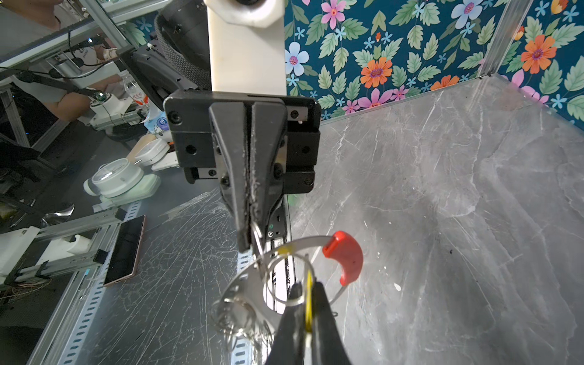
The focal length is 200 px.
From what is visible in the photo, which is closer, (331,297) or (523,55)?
(331,297)

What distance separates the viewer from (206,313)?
1.348 ft

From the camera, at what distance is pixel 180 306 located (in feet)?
1.41

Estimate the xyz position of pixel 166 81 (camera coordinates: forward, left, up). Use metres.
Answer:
(0.289, 0.198, 0.126)

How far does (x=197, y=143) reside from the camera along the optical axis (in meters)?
0.14

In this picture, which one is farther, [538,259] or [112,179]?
[112,179]

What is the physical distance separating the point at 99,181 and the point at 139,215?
0.13 metres

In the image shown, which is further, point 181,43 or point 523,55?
point 523,55

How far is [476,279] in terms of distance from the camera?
359 millimetres

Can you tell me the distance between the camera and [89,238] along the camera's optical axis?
598 mm

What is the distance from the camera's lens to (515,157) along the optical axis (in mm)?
475

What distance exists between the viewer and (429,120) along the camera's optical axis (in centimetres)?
59.6

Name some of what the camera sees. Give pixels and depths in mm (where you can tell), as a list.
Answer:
- yellow tag (309, 303): 78 mm
- red sleeve (344, 255)

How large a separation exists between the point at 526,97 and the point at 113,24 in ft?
3.50

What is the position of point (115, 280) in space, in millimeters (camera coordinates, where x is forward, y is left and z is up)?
(486, 453, -232)

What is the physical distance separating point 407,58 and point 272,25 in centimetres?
68.4

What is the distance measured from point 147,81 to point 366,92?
61.8cm

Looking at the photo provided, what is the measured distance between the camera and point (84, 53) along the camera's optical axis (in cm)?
56.1
